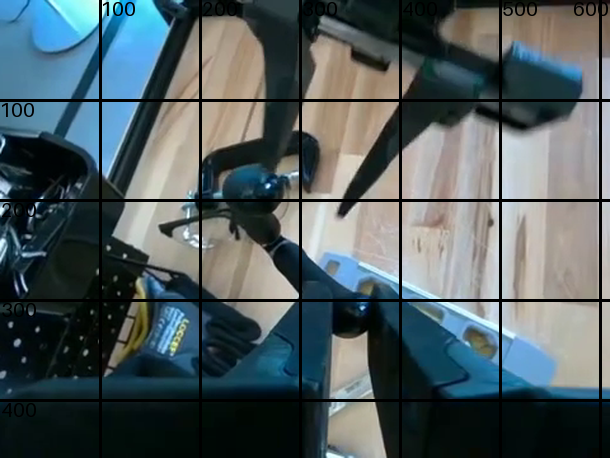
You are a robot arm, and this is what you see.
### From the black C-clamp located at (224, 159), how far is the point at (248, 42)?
Straight line: 20.2 centimetres.

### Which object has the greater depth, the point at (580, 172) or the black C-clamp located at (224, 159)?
The black C-clamp located at (224, 159) is further.

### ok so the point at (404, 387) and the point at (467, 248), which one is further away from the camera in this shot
The more distant is the point at (467, 248).

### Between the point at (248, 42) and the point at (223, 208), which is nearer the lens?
Pretty sure it's the point at (223, 208).

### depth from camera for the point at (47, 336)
The point at (47, 336) sits about 35.2 centimetres away.

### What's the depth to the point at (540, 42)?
About 48.1 centimetres.

